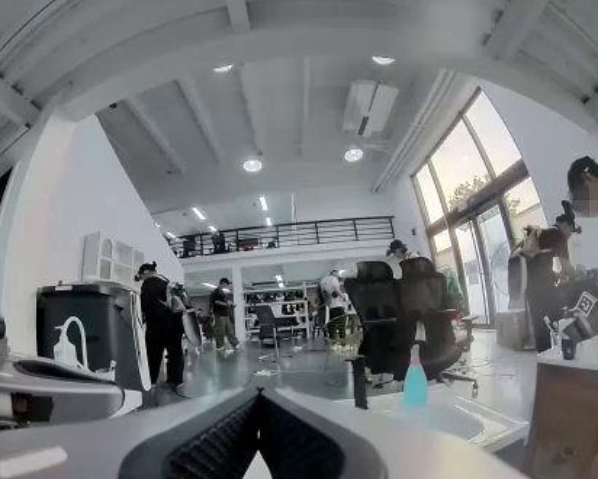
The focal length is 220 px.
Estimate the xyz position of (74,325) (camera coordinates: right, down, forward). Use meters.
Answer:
(-1.256, 0.434, 0.774)

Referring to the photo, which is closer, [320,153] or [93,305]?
[93,305]

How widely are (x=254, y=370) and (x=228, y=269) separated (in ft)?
13.155

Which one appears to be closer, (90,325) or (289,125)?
(90,325)

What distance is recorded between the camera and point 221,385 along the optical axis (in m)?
1.968

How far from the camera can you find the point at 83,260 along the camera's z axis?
186.8 centimetres

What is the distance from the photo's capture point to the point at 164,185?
6.685 meters

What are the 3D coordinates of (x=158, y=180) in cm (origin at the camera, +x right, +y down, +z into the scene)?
(-470.2, -221.2, 662.2)

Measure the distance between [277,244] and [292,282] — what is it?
4.185 ft

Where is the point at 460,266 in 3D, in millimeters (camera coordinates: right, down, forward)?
(3769, 475, 4602)

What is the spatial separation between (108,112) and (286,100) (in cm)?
451.5

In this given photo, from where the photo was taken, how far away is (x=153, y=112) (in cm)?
468.0

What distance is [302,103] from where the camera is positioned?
5.430 meters

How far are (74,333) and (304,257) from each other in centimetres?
574.5

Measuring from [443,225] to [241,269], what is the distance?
560.4 centimetres

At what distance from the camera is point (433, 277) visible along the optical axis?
159.8cm

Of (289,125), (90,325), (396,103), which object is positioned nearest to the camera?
(90,325)

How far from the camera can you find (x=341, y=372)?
2.428m

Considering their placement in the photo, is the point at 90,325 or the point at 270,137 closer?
the point at 90,325

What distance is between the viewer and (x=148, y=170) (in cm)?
607.6

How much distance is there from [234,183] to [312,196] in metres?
2.601

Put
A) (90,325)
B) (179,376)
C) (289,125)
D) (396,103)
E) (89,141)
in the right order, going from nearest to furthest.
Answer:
(90,325) → (179,376) → (89,141) → (396,103) → (289,125)

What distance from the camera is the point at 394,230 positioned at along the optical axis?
23.577 ft
